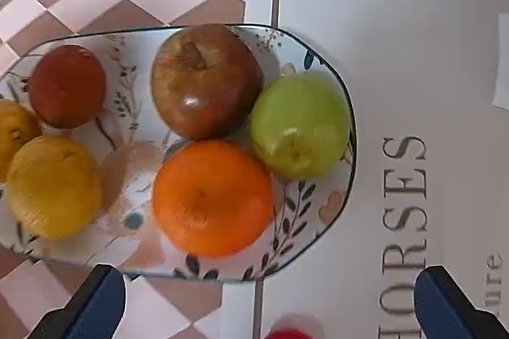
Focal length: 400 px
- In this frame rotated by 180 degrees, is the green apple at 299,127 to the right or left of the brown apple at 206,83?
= left
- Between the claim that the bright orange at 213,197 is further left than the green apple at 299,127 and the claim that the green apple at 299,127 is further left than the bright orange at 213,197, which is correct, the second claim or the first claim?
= the first claim
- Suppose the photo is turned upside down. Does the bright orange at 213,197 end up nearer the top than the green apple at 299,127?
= yes
